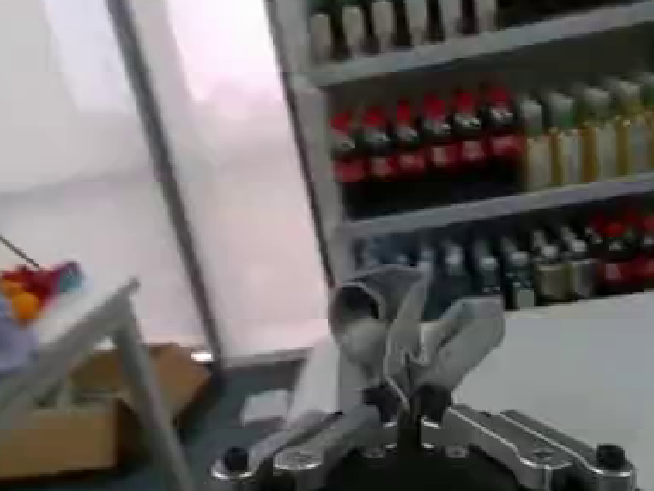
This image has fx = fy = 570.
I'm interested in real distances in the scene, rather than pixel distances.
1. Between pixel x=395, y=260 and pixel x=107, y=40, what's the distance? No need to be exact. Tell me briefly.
Just about 4 ft.
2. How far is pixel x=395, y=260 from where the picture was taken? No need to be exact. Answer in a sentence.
Its depth is about 5 ft.
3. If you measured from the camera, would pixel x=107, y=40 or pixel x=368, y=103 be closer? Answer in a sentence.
Pretty sure it's pixel x=368, y=103.
